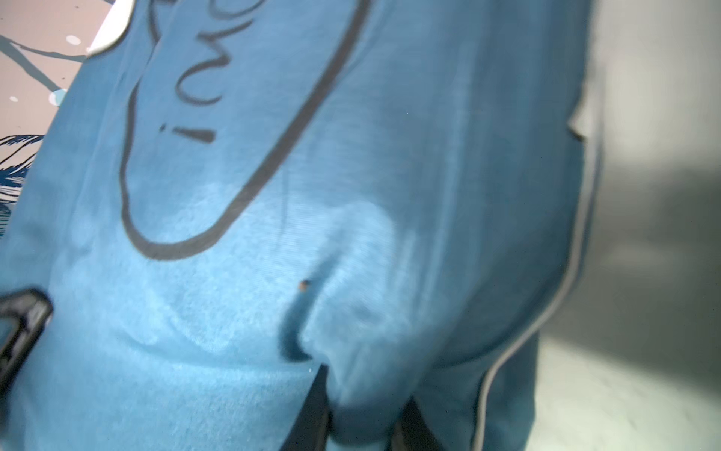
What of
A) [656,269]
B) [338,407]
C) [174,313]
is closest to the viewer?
[338,407]

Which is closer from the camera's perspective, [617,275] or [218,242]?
[218,242]

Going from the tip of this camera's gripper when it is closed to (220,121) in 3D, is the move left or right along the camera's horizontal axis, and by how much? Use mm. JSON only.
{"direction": "left", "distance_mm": 57}

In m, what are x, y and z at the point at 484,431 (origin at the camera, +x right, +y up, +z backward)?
(0.062, -0.094, -0.122)

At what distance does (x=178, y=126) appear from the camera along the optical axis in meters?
0.114

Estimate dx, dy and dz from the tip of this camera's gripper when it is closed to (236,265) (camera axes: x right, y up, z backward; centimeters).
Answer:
(-4.4, 3.7, 0.5)

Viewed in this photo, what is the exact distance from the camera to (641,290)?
12.9 cm

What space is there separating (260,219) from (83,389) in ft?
0.396

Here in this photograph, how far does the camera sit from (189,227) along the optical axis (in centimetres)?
10.0

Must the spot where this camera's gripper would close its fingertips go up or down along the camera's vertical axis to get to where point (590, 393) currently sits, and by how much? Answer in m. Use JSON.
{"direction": "down", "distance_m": 0.030}

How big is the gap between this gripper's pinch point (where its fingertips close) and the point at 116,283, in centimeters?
11.5

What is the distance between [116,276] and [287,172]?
0.316 feet

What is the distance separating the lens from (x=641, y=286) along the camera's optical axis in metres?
0.129

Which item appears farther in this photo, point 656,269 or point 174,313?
point 656,269

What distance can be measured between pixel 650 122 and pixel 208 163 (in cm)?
21.0

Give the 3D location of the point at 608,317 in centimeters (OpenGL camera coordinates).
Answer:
(13.1, -4.6, -13.2)

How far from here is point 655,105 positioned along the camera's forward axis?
12.6 cm

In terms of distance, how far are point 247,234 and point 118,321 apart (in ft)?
0.263

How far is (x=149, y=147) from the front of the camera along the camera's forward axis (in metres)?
0.120

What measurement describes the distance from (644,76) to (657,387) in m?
0.142

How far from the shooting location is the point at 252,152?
0.314 ft

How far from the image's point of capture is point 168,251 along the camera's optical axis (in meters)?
0.103

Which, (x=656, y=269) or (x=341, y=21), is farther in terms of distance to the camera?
(x=656, y=269)

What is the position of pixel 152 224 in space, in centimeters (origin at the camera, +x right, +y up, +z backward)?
(-8.8, 0.0, -10.9)

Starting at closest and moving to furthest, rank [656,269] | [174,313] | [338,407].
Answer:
1. [338,407]
2. [174,313]
3. [656,269]

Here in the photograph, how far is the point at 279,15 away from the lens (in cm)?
10.5

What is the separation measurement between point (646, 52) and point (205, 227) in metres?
0.223
